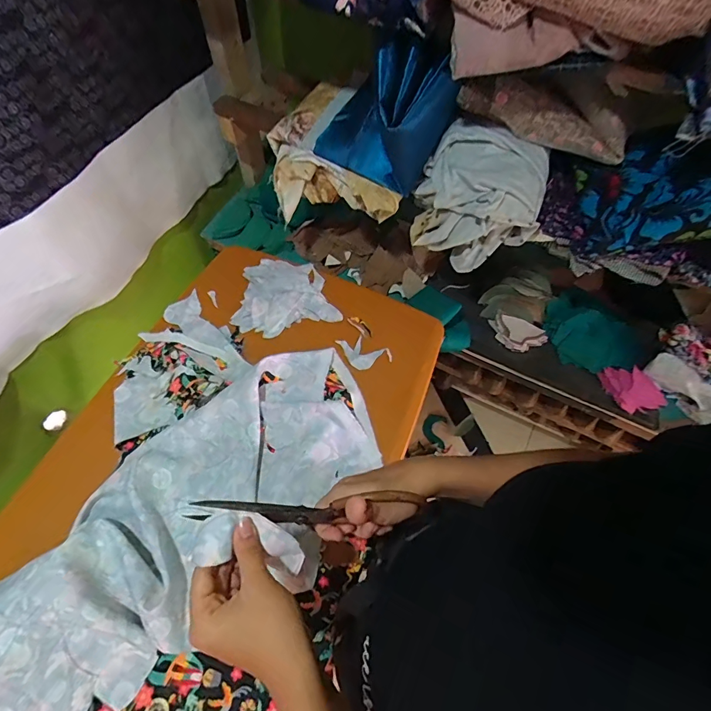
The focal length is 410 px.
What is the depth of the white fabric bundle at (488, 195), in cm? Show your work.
Edge pixels: (523, 139), (456, 272)
Real size ~ 23.9 cm
Apparent size = sqrt((523 - 456)**2 + (272 - 139)**2) = 149 px
Depth = focal length * real size / apparent size = 410 * 23.9 / 149 = 65.8 cm
